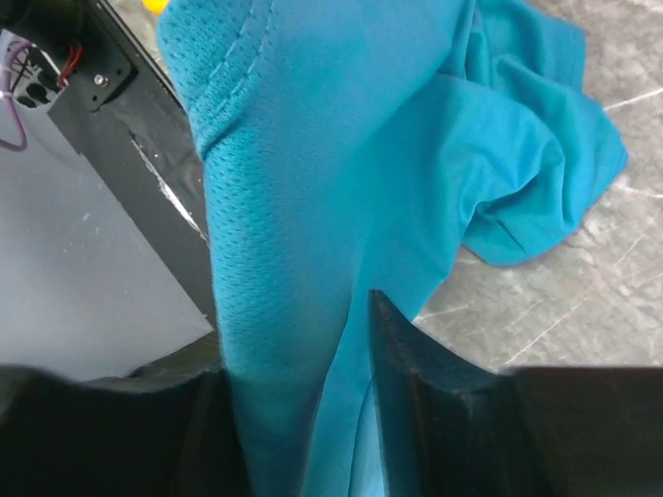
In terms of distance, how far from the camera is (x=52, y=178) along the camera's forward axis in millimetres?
455

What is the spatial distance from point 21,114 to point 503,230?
53.4cm

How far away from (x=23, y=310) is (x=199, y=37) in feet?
1.753

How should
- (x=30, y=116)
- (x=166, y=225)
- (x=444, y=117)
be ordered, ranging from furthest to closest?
(x=30, y=116), (x=166, y=225), (x=444, y=117)

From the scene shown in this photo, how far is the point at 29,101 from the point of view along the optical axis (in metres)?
0.457

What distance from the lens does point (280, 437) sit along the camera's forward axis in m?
0.098

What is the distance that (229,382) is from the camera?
0.244 ft

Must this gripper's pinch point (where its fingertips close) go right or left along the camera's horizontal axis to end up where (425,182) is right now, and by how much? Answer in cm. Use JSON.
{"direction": "right", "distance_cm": 6.5}

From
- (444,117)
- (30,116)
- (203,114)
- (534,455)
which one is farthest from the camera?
(30,116)

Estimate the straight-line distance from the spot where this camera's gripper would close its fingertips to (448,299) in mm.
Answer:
242

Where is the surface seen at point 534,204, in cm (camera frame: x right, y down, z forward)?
(15.0, -3.2, 31.2)

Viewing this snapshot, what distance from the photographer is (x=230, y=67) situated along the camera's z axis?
80 mm

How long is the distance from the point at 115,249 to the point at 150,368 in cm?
41.5

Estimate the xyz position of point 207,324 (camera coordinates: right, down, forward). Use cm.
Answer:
(-13.5, 8.0, 41.8)

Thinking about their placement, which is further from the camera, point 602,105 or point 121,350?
point 121,350

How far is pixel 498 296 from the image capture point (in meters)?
0.356

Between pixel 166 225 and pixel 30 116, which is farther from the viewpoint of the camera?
pixel 30 116

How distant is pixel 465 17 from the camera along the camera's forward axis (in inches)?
12.50

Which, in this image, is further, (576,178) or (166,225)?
(166,225)

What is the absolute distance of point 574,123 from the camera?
0.306 meters

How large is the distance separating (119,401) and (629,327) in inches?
15.56

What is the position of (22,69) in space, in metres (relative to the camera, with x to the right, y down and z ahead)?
(-0.360, -0.201, 0.458)

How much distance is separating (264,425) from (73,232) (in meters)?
0.457

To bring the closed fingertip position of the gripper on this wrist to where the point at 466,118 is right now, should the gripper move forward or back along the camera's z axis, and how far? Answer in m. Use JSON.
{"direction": "forward", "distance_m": 0.131}

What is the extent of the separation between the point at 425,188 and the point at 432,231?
3.1cm

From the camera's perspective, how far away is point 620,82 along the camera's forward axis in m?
0.328

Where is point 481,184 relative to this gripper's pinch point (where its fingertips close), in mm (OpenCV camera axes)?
(108, -63, 145)
